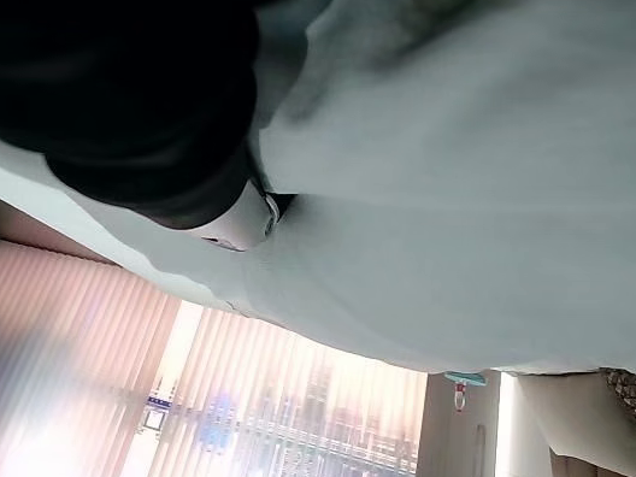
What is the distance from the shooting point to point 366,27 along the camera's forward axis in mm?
110

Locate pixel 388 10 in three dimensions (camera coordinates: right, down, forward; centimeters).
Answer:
(1.9, -6.1, 10.7)

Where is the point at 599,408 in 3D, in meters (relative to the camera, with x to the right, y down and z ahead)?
(0.743, 0.454, 1.074)

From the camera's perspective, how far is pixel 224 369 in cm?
225.3

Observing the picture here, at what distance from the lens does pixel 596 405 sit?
1.081m

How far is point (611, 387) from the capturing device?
105.8 centimetres

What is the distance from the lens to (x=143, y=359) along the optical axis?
86.77 inches

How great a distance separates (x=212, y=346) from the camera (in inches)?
90.07

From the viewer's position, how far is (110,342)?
2.206m

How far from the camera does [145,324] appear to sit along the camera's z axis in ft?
7.445

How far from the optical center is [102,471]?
1.986m

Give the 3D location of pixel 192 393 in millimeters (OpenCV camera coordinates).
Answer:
(-754, 928, 2187)
